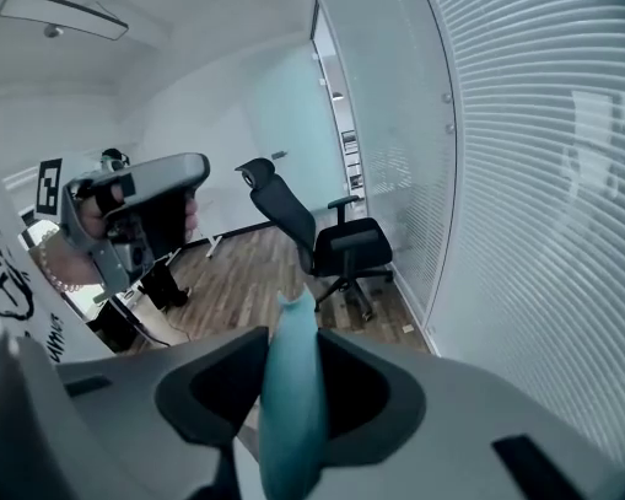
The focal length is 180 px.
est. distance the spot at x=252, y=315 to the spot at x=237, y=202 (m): 1.9
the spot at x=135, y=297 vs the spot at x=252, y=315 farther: spot at x=135, y=297
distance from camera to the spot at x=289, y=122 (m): 2.1
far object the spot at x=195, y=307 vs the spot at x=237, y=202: spot at x=237, y=202
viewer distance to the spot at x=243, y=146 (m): 2.2
